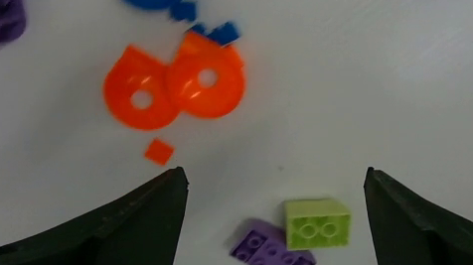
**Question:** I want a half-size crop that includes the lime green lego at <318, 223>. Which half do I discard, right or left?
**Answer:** left

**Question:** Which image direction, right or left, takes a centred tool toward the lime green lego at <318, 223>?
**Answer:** right

